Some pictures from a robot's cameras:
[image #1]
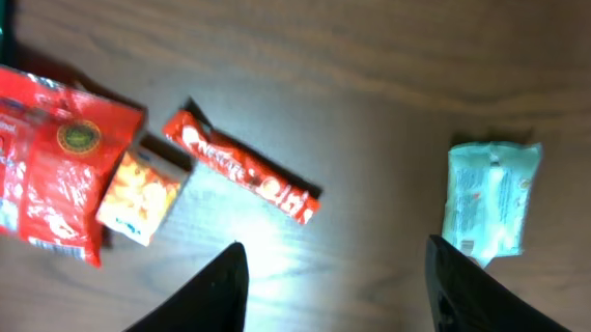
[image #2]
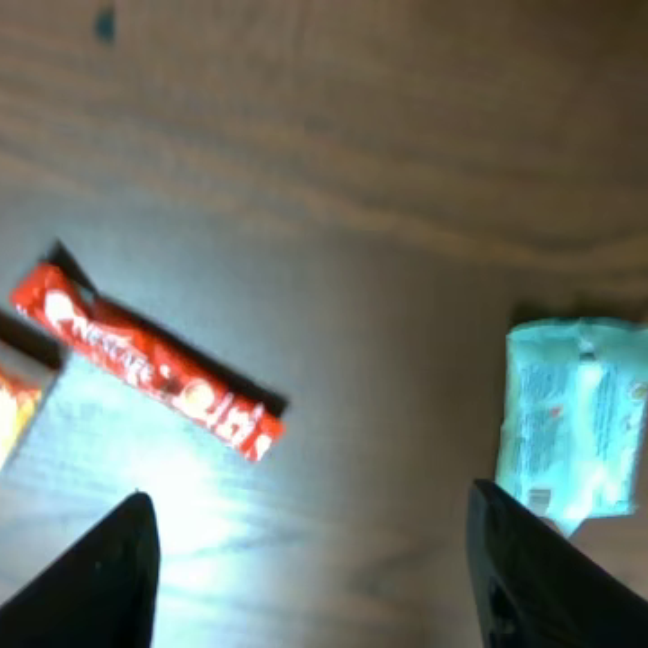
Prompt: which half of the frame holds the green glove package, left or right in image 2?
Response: right

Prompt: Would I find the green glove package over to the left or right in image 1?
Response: right

